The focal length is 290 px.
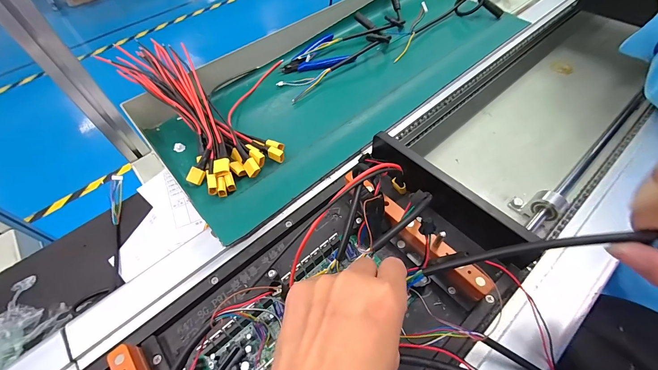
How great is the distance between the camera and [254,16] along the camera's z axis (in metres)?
2.36

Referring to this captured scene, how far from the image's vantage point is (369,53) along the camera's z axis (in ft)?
1.52

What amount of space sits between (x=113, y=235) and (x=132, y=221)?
1.18 inches

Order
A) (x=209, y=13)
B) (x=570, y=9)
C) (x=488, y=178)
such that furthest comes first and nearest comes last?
(x=209, y=13), (x=570, y=9), (x=488, y=178)

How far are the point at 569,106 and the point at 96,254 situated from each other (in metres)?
0.79

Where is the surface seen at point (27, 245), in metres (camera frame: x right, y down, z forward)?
(-0.476, 0.095, 0.463)

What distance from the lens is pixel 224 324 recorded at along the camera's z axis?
0.25 meters

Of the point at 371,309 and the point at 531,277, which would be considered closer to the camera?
the point at 371,309

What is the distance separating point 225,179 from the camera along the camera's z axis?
1.051 ft

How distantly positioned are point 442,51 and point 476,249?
313 mm

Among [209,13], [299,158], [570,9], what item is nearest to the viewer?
[299,158]

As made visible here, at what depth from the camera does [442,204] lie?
316 millimetres

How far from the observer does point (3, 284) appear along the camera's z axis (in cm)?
39.6

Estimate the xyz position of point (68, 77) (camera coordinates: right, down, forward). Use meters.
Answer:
(-0.362, -0.150, 0.408)

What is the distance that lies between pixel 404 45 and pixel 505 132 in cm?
22.9

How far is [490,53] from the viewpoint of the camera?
0.45 metres

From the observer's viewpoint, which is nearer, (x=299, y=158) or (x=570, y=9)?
(x=299, y=158)

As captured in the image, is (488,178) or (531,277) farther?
(488,178)

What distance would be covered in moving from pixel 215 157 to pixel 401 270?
0.801ft

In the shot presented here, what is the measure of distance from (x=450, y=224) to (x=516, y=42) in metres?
0.37

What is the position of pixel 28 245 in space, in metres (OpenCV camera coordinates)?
(-0.477, 0.096, 0.467)

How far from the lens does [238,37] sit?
2.37 meters

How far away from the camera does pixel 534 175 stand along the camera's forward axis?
0.44m
